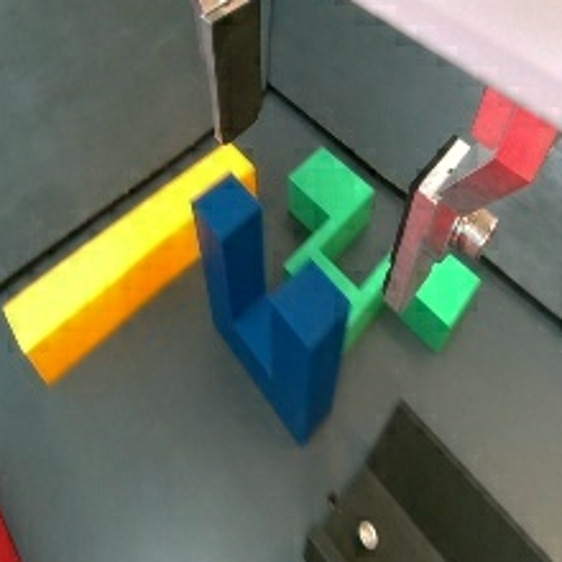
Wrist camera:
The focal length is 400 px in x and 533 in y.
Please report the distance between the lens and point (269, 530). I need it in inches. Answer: 9.7in
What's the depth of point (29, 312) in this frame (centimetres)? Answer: 27.2cm
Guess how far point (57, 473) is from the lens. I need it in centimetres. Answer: 26.0cm
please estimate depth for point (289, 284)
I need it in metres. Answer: 0.206m
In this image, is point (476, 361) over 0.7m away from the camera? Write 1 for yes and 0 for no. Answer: 0
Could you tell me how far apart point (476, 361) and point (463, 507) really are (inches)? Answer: 3.9in
